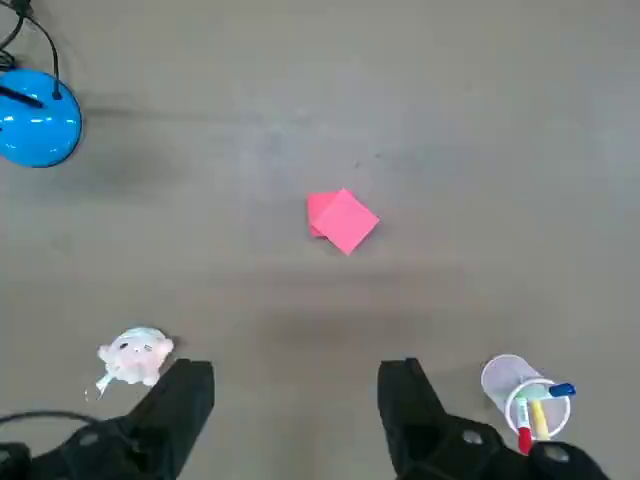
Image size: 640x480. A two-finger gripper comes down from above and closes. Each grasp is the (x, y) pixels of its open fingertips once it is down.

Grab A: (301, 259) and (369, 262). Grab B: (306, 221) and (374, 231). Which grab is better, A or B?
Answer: B

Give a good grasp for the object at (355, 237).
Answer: [[318, 198], [367, 241]]

